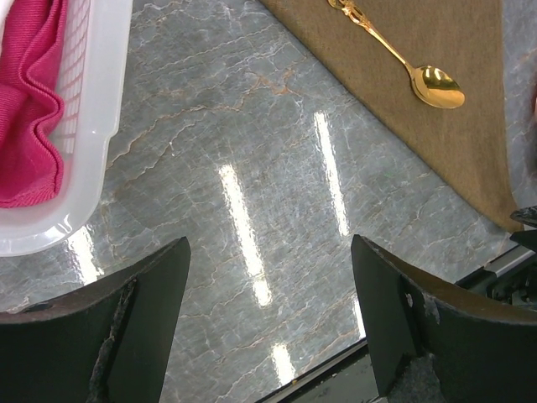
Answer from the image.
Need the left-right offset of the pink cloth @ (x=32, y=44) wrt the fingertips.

left by 14.5 cm

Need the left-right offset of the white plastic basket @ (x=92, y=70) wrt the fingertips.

left by 8.5 cm

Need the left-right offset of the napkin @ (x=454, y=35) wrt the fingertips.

right by 22.2 cm

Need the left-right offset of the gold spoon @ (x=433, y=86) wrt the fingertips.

right by 18.1 cm

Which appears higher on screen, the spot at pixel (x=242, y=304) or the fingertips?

the fingertips

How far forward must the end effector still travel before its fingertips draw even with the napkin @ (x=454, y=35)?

32.6 cm

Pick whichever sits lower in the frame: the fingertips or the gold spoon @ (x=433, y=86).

the fingertips

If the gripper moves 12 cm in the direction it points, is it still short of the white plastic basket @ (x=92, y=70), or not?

no

